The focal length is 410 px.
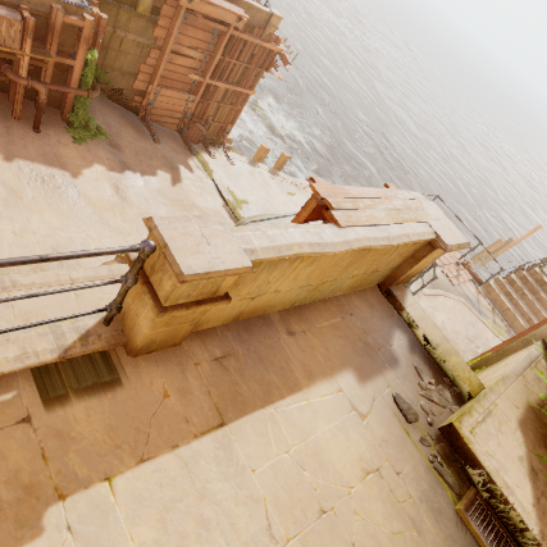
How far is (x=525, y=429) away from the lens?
5.71m

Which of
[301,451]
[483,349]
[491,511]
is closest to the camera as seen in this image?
[301,451]

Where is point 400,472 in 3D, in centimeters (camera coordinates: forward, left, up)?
(416, -126, -202)

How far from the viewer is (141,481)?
267 centimetres

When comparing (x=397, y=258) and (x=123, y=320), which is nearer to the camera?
(x=123, y=320)

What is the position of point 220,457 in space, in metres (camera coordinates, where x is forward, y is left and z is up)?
(3.13, 0.42, -1.47)

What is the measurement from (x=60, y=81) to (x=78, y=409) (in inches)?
453

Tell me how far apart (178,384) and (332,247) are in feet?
6.16

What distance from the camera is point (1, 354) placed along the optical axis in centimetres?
255

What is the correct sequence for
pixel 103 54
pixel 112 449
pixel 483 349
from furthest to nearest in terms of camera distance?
pixel 103 54
pixel 483 349
pixel 112 449

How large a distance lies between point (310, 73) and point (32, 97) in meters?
44.7

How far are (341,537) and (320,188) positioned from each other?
130 inches

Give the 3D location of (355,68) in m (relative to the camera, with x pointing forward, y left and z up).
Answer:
(66.74, -11.98, 30.82)

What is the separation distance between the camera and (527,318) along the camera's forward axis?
14.5 m

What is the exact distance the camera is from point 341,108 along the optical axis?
158 feet

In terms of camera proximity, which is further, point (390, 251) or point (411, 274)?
point (411, 274)

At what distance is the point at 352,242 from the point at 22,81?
9.89 metres

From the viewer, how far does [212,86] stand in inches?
648

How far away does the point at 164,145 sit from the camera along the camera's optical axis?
1545cm

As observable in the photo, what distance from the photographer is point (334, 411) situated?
13.7 ft

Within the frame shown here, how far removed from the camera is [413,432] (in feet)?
15.3

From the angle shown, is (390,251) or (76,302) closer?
(390,251)

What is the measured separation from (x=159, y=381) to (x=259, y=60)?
1648 cm
